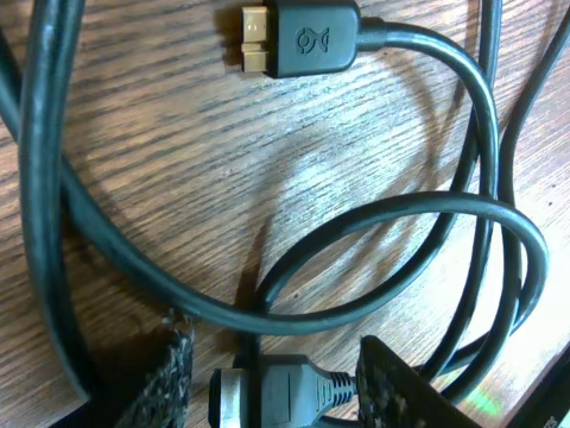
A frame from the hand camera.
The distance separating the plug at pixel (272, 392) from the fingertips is 1.0cm.
